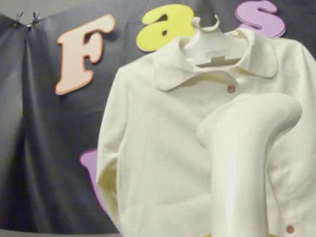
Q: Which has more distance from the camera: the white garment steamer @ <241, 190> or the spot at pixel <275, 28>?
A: The spot at pixel <275, 28> is more distant.
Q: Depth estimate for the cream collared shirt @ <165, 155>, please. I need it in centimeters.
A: The camera is 36.8 cm from the cream collared shirt @ <165, 155>.
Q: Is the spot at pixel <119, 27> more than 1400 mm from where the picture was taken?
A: no
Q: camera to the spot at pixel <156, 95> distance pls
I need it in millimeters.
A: Roughly 407 mm from the viewpoint.
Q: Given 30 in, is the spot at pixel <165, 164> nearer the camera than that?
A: yes
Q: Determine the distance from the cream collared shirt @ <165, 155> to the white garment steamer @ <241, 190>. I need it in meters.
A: 0.257 m
